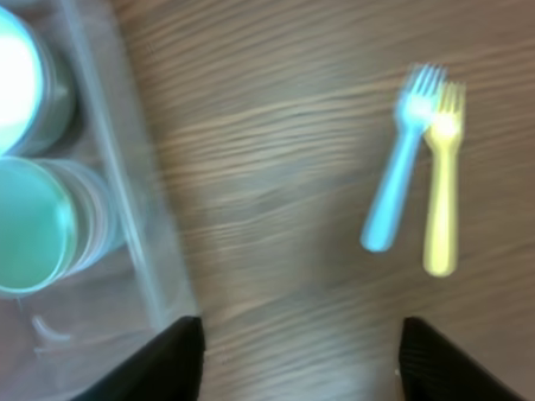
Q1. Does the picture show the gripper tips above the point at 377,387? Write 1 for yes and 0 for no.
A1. 1.

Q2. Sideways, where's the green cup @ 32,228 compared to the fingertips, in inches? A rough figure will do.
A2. 6 inches to the left.

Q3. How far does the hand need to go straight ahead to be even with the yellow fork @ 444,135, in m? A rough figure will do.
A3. 0.25 meters.

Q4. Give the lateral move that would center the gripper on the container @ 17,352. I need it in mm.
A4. 261 millimeters to the left.

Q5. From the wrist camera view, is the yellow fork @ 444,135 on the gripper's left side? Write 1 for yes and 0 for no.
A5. 0

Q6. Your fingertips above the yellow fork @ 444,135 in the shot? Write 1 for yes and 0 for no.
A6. 0.

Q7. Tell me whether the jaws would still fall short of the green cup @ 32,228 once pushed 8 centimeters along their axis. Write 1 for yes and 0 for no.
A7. 1

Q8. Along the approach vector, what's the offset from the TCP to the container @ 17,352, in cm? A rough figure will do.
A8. 19 centimeters.

